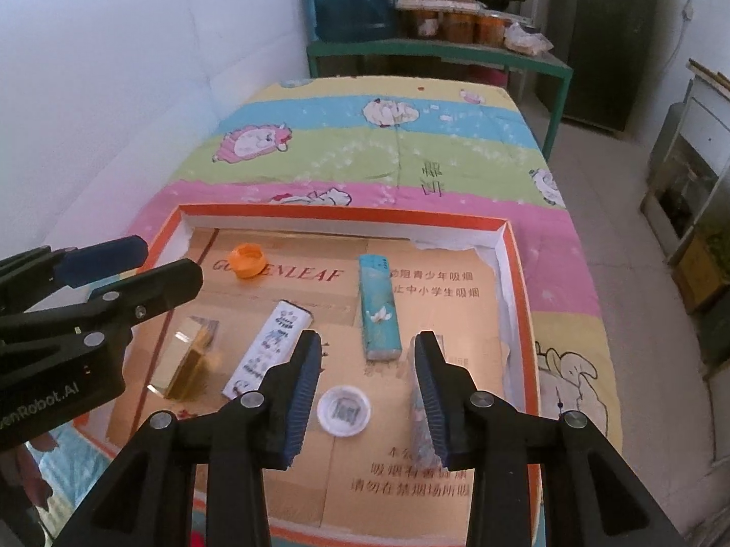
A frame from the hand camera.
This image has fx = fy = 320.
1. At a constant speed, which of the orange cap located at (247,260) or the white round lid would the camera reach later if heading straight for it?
the orange cap
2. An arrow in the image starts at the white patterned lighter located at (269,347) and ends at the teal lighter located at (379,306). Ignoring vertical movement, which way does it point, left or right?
right
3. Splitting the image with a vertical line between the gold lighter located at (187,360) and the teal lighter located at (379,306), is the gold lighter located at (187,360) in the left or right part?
left
